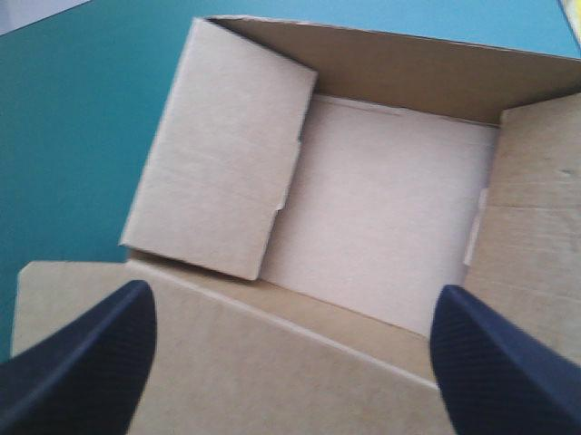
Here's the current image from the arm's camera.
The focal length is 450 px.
Guess how far the tray at (382, 236) is from the lens. Answer: 37.1 cm
Guess how far point (369, 159) is from the lens. Answer: 38.9 cm
Guess how far point (559, 95) is from the lens. Answer: 29.5 cm
Guess how far point (46, 94) is from the lens. Answer: 50.9 cm
Guess how far point (163, 122) is from the lens. Answer: 31.4 cm
Guess how far point (374, 315) is from the lens. Answer: 35.9 cm
what is distance of point (431, 121) to the camera Answer: 38.3 cm
Report the point-to-point distance between point (431, 121) and the tray at (382, 236). Answer: 10.7 cm
